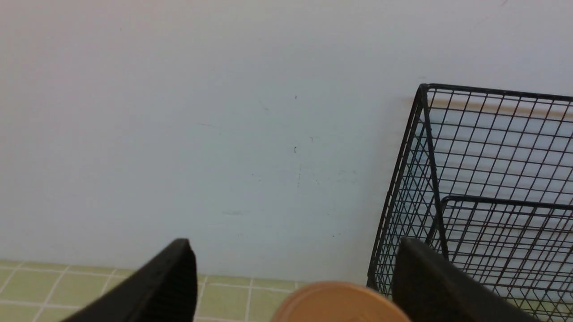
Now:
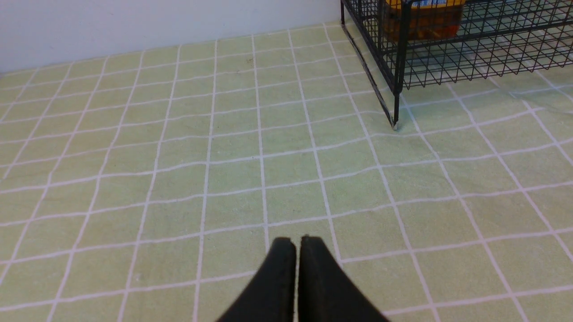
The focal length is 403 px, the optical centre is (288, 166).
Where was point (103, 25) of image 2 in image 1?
[67, 243]
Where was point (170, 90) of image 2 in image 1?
out of view
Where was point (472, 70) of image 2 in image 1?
out of view
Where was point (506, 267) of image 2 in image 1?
out of view
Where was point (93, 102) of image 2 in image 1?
out of view
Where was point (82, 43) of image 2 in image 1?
[35, 254]
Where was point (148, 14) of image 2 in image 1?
[127, 243]
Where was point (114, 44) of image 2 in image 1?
[74, 263]
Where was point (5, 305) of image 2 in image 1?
out of view
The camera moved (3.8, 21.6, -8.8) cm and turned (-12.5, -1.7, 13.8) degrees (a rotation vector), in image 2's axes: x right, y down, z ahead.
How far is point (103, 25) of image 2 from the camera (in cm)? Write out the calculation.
Same point in image 1: (67, 243)
Lens distortion: small
With the camera's turn undone = (67, 243) rotated by (12.5, 1.7, -13.8) degrees = (102, 201)
Parallax in y = 201 − 25 = 176 px
Pixels from centre = 201 − 166 = 35 px
Depth = (focal length × move down − pixels from centre × move ahead) / parallax = (403 × 21.6 − 35 × (-8.8)) / 176 = (8704.8 − (-308)) / 176 = 9012.8 / 176 = 51.2 cm
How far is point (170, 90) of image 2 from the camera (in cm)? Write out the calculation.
Same point in image 1: out of view, so can't triangulate
Estimated depth ≈ 45.8 cm
